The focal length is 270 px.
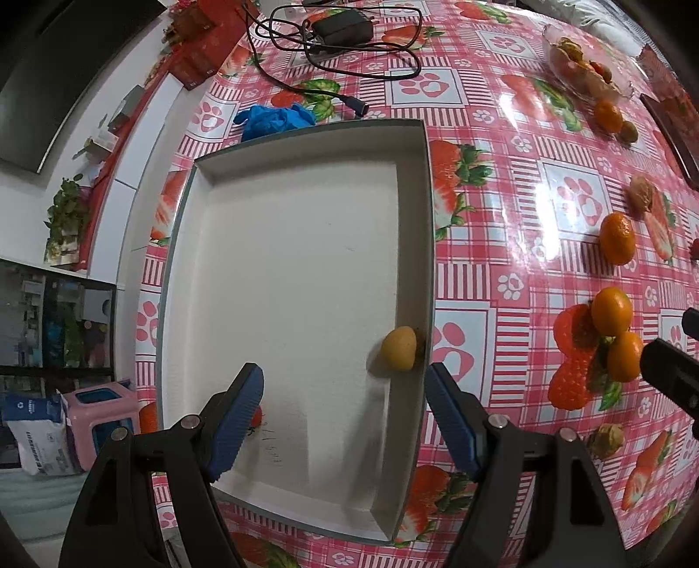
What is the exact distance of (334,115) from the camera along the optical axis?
0.229 meters

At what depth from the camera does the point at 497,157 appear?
0.180 metres

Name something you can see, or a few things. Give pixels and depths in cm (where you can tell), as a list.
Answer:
- small yellow fruit (399, 348): 15.9 cm
- red cherry tomato (256, 415)
- white tray (302, 262): 21.0 cm

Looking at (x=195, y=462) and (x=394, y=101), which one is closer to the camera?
(x=195, y=462)

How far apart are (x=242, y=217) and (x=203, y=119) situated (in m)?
0.178

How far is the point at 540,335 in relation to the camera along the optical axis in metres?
0.157

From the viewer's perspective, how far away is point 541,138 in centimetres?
16.8

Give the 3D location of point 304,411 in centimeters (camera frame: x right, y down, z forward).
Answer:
(-3.1, 8.7, 19.1)

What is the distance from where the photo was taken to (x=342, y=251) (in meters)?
0.199

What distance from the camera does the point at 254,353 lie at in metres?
0.212

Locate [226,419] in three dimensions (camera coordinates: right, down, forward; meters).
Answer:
(-0.039, 0.040, 0.076)

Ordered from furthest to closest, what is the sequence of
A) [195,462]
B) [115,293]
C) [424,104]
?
1. [115,293]
2. [424,104]
3. [195,462]

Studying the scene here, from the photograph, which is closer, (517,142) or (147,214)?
(517,142)

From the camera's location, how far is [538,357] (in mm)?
155

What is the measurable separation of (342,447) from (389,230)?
0.162 m

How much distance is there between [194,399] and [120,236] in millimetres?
1414

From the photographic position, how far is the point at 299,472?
0.185 meters

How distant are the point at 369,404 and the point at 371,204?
0.477 ft
